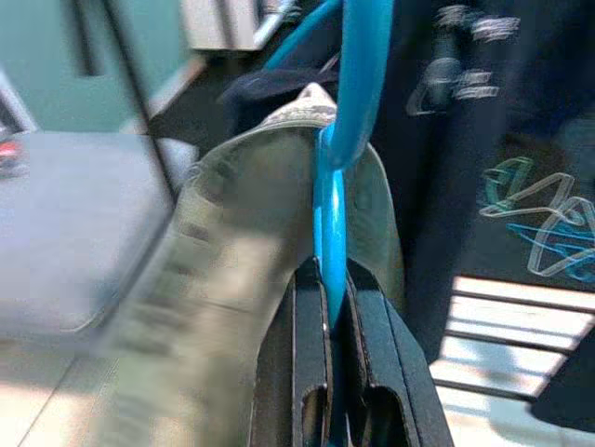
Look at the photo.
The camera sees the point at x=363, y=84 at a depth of 73mm.
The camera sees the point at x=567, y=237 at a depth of 1091mm.
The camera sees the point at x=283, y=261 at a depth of 143mm.
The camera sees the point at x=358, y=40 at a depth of 68mm.
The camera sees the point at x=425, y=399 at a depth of 66mm.
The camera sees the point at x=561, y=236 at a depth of 1096mm.
